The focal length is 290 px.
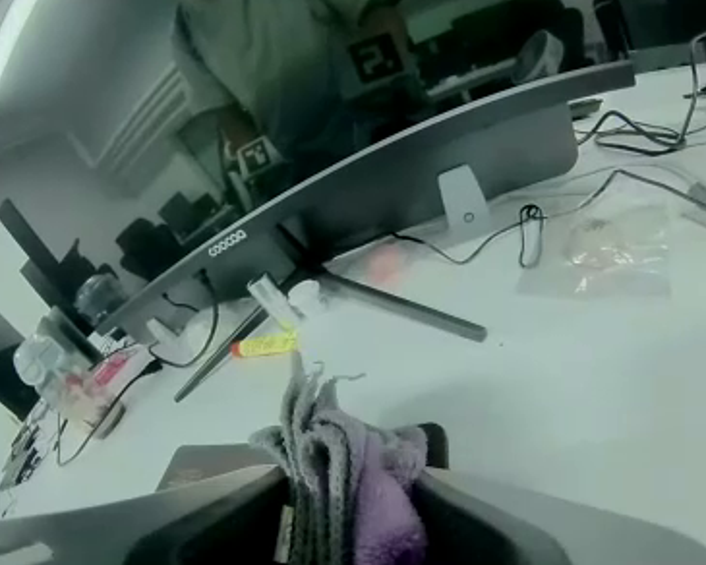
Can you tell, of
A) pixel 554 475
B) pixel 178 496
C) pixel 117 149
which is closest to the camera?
pixel 178 496

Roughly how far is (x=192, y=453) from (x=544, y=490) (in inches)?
9.83

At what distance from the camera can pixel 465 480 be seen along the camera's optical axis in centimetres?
8.1

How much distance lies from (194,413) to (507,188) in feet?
1.276

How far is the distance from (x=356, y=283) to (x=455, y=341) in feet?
0.347

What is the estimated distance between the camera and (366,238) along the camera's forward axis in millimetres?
333

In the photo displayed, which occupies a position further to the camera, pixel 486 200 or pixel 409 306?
pixel 486 200

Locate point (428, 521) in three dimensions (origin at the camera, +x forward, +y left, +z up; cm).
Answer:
(7.7, -2.6, -7.9)

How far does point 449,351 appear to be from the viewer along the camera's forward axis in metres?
0.168

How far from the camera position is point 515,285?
183 millimetres

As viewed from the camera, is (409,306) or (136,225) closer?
(409,306)

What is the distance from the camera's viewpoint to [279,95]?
0.555 ft

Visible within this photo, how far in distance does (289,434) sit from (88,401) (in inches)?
17.21

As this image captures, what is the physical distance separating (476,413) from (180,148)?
0.259m

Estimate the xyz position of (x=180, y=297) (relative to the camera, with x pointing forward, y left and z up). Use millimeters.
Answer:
(345, 222, -15)

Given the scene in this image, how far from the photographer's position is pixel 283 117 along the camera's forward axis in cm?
17.6

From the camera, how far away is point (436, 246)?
270mm

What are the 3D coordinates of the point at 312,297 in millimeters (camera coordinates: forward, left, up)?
(277, 39, -14)

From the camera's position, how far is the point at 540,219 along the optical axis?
22.5 centimetres

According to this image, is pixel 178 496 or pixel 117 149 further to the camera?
pixel 117 149

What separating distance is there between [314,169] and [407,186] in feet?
0.417

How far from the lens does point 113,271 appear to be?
0.906 feet

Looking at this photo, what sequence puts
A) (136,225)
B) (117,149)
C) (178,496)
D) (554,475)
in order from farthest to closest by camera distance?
(136,225) → (117,149) → (554,475) → (178,496)
